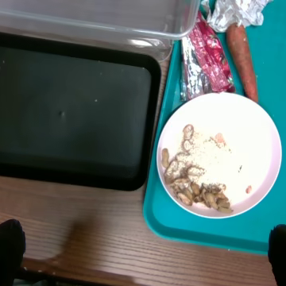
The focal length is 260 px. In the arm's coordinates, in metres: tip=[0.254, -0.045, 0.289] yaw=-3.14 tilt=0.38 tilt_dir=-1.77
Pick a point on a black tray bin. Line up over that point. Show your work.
Black tray bin: pixel (59, 111)
Going straight down, the gripper lands at: (130, 150)
Gap right in the image ≈ -0.106 m
Gap up in the image ≈ 0.055 m
Image right, in the arm's axes = (cos(yaw), sin(yaw)) = (cos(-3.14), sin(-3.14)) = (-1.000, -0.002)
Image up, in the arm's axes = (-sin(yaw), cos(yaw)) = (0.002, -1.000)
Move = gap right * image right + gap up * image up = -0.106 * (-1.000, -0.002) + 0.055 * (0.002, -1.000) = (0.106, -0.055) m
Goal = tip + move = (0.254, -0.045) + (0.106, -0.055) = (0.360, -0.100) m
Distance to move = sqrt(0.106^2 + (-0.055)^2) = 0.119 m
Lined up before the move (within 0.02 m)? 0.119 >= 0.02, so no
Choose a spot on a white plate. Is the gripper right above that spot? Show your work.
White plate: pixel (219, 155)
Going straight down, the gripper lands at: (130, 150)
Gap right in the image ≈ 0.131 m
Gap up in the image ≈ -0.006 m
Image right, in the arm's axes = (cos(yaw), sin(yaw)) = (cos(-3.14), sin(-3.14)) = (-1.000, -0.002)
Image up, in the arm's axes = (-sin(yaw), cos(yaw)) = (0.002, -1.000)
Move = gap right * image right + gap up * image up = 0.131 * (-1.000, -0.002) + (-0.006) * (0.002, -1.000) = (-0.131, 0.006) m
Goal = tip + move = (0.254, -0.045) + (-0.131, 0.006) = (0.123, -0.039) m
Distance to move = sqrt((-0.131)^2 + 0.006^2) = 0.131 m
Lined up (within 0.02 m)? 0.131 >= 0.02, so no
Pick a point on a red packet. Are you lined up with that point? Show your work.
Red packet: pixel (198, 54)
Going straight down, the gripper lands at: (130, 150)
Gap right in the image ≈ 0.091 m
Gap up in the image ≈ 0.135 m
Image right, in the arm's axes = (cos(yaw), sin(yaw)) = (cos(-3.14), sin(-3.14)) = (-1.000, -0.002)
Image up, in the arm's axes = (-sin(yaw), cos(yaw)) = (0.002, -1.000)
Move = gap right * image right + gap up * image up = 0.091 * (-1.000, -0.002) + 0.135 * (0.002, -1.000) = (-0.091, -0.135) m
Goal = tip + move = (0.254, -0.045) + (-0.091, -0.135) = (0.163, -0.180) m
Distance to move = sqrt((-0.091)^2 + (-0.135)^2) = 0.163 m
Lined up (within 0.02 m)? 0.163 >= 0.02, so no
